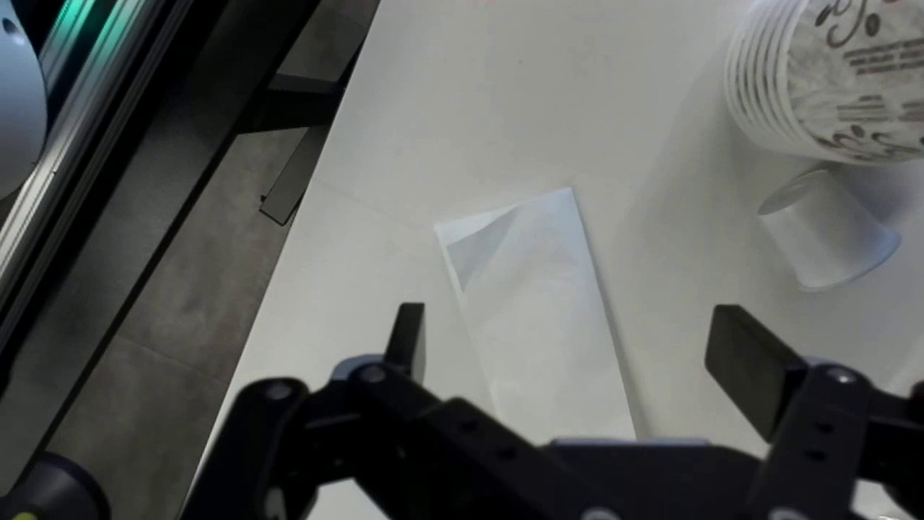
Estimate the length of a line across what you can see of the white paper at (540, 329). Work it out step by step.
True size: about 8.1 cm
Edges: (475, 348), (604, 311)
Size in pixels = sqrt((604 - 475)^2 + (348 - 311)^2) = 134 px
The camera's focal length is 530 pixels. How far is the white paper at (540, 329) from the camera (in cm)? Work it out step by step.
Depth = focal length * true size / size in pixels = 530 * 8.1 / 134 = 32.0 cm
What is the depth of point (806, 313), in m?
0.306
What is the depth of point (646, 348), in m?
0.320
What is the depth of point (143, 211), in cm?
35.6
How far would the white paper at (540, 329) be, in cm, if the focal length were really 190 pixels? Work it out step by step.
Depth = focal length * true size / size in pixels = 190 * 8.1 / 134 = 11.5 cm
